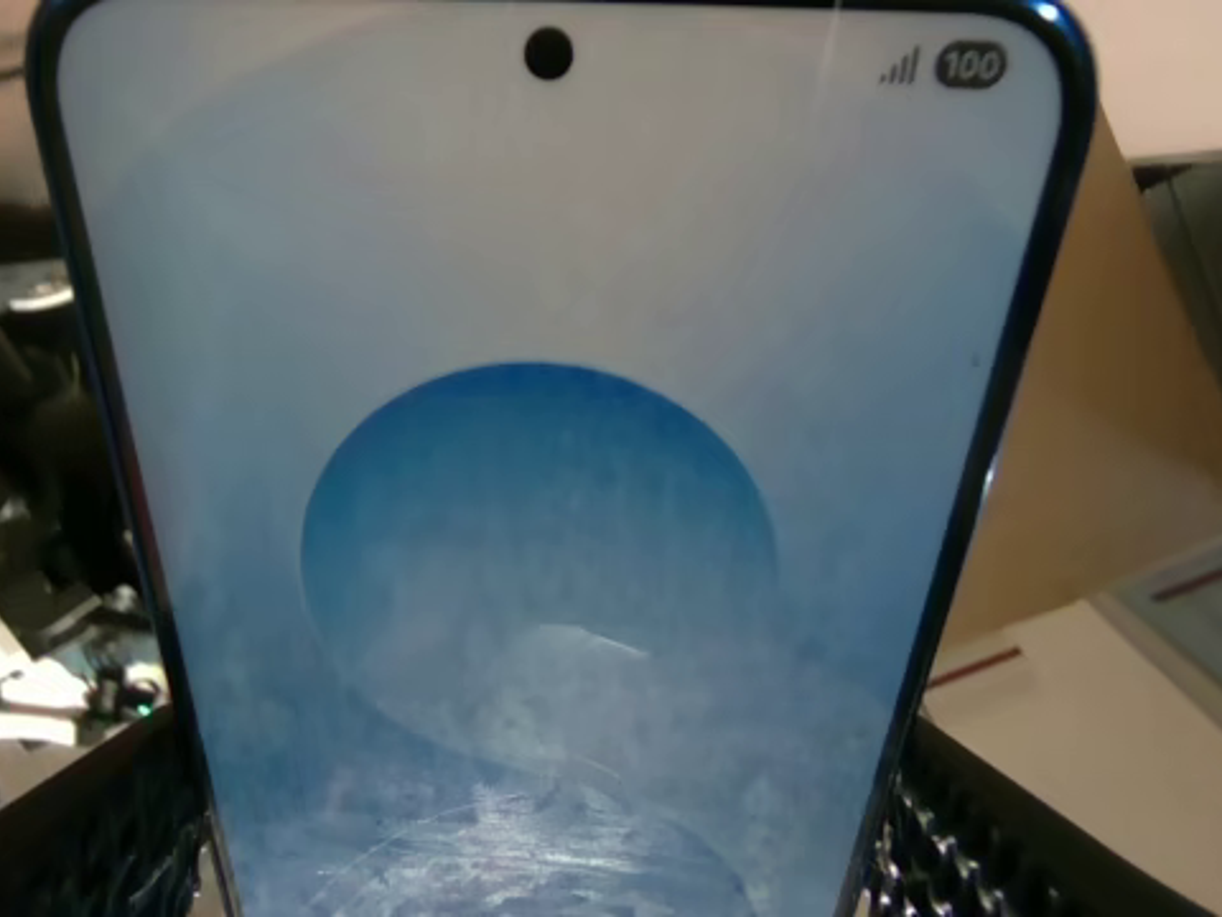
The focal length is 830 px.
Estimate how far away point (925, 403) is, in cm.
6.8
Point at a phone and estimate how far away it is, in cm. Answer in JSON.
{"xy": [558, 276], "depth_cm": 6.4}
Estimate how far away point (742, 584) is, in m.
0.07
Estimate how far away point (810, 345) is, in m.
0.07
